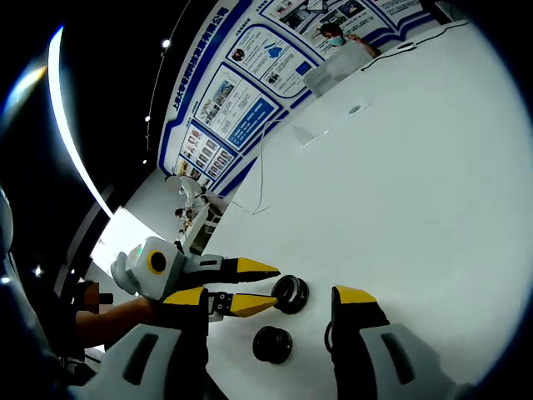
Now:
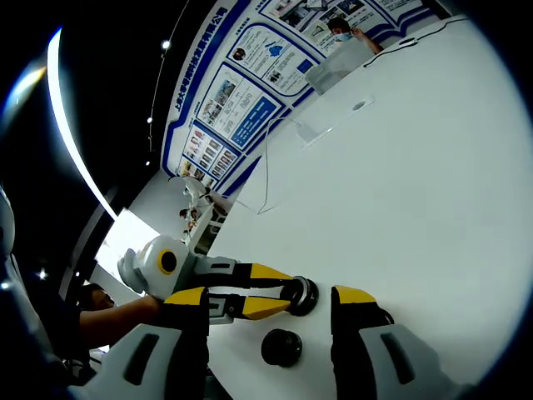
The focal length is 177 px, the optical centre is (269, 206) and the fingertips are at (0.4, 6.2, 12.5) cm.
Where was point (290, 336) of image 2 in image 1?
[280, 333]
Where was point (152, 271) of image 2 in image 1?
[143, 272]
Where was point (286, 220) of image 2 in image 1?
[280, 221]
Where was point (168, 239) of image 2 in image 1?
[158, 240]
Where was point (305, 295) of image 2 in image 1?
[296, 293]
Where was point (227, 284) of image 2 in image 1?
[215, 281]
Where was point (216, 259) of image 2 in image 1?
[204, 257]
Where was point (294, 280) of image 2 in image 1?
[285, 279]
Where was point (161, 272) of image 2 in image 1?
[151, 273]
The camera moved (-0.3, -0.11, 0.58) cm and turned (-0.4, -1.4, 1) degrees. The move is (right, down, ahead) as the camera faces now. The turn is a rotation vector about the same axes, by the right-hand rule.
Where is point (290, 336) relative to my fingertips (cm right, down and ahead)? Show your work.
Same point in image 1: (280, 333)
Lens distortion: too large to triangulate
Depth by eye ≈ 13.5 cm
Right of the camera ≈ 1.9 cm
Down from the camera ≈ 12.4 cm
Offset = (right, down, depth) - fingertips = (1.9, 12.4, 13.5) - (0.4, 6.2, 12.5) = (1.5, 6.2, 1.0) cm
Between the fingers? no
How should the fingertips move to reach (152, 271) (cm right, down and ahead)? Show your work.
Same point in image 1: (143, 272)
Lens distortion: too large to triangulate
Depth by eye ≈ 14.1 cm
Right of the camera ≈ -11.8 cm
Down from the camera ≈ 6.5 cm
Offset = (right, down, depth) - fingertips = (-11.8, 6.5, 14.1) - (0.4, 6.2, 12.5) = (-12.2, 0.3, 1.6) cm
Between the fingers? no
